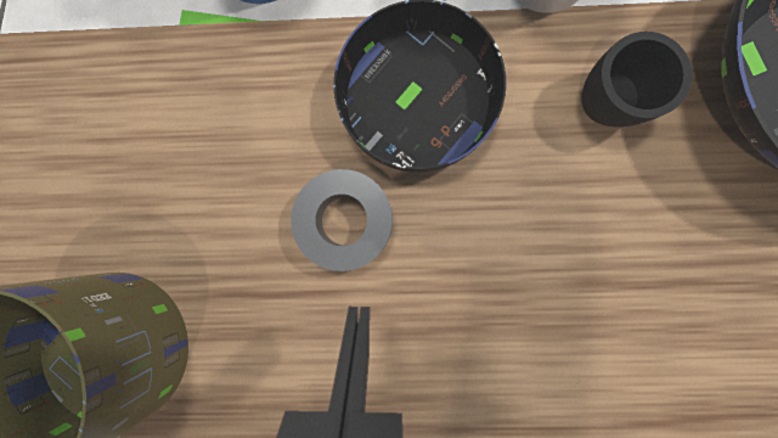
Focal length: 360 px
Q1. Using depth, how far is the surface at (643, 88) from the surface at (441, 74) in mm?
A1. 126 millimetres

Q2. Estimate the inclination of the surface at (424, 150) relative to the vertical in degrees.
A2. 90°

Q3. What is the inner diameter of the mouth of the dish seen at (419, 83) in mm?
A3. 99 millimetres

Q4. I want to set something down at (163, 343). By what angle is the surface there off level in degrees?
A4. 89°

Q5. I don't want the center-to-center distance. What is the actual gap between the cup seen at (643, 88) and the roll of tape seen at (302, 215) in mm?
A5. 135 millimetres

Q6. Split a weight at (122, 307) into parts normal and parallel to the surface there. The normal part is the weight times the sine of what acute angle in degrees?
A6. 1°

